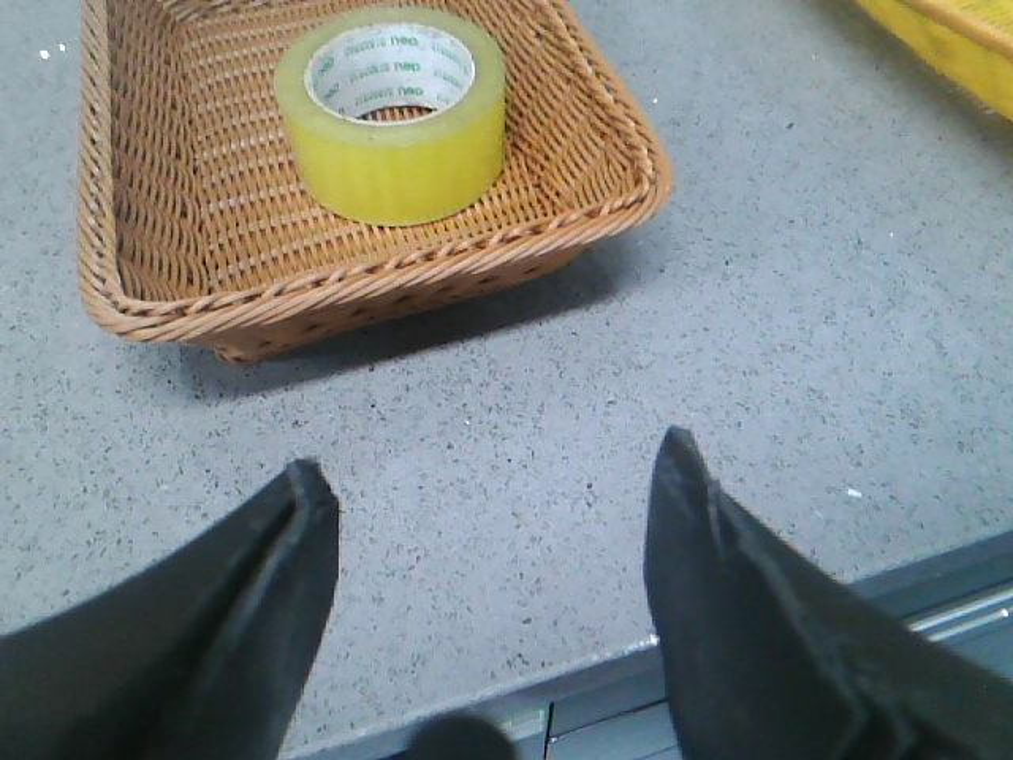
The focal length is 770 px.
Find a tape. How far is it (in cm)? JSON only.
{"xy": [413, 170], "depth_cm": 35.4}
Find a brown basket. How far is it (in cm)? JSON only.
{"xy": [209, 249], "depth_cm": 38.5}
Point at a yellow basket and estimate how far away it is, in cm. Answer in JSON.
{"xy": [961, 35], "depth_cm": 40.0}
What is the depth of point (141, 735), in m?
0.066
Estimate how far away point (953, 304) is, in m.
0.367
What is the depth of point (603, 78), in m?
0.372
